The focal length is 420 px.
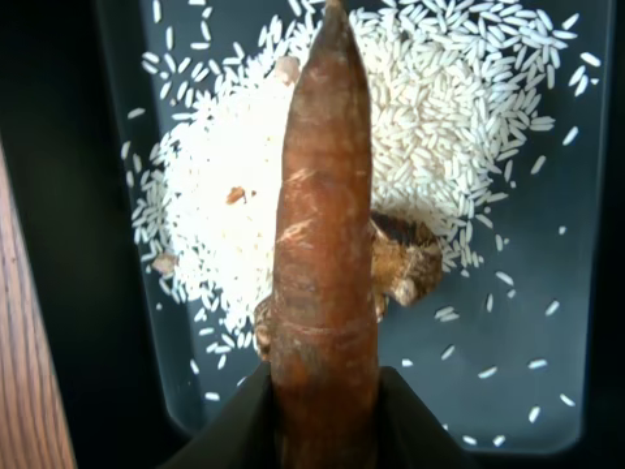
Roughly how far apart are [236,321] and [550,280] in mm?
115

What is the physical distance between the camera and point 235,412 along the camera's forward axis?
2.77 inches

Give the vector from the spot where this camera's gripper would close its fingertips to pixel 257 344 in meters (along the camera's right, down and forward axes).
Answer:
(-0.022, 0.005, 0.057)

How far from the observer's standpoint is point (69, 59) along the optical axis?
0.480 feet

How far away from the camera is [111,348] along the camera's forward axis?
16.0 cm

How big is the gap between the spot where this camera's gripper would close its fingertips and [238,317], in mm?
77

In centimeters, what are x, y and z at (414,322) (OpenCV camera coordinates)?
(3.7, 3.2, 15.3)

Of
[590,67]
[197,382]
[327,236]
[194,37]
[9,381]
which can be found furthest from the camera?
[9,381]

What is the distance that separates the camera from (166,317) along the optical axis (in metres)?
0.17

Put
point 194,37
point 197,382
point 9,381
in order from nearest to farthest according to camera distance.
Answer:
point 194,37 → point 197,382 → point 9,381

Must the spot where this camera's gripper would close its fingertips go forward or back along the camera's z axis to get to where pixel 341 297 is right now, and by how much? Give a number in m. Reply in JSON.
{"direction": "back", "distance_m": 0.022}

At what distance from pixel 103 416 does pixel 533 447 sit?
0.16m

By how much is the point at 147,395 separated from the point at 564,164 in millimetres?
179

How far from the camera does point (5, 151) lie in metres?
0.12

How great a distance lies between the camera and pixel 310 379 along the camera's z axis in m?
0.07

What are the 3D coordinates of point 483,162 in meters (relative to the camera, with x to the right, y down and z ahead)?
(0.056, -0.024, 0.136)

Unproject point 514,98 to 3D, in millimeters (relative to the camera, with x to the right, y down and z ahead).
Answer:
(64, -43, 131)

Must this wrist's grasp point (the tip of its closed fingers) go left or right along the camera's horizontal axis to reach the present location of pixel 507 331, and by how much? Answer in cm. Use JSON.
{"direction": "right", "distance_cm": 6.7}

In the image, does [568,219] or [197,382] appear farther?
[197,382]

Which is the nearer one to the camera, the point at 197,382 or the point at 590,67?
the point at 590,67

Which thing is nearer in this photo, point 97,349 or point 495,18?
point 495,18

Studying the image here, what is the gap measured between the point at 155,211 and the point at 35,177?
4.1cm

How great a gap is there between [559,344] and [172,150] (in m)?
0.15

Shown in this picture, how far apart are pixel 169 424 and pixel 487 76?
0.18 metres

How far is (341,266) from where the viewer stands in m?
0.07

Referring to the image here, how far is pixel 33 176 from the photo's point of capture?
132mm

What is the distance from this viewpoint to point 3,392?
0.20 meters
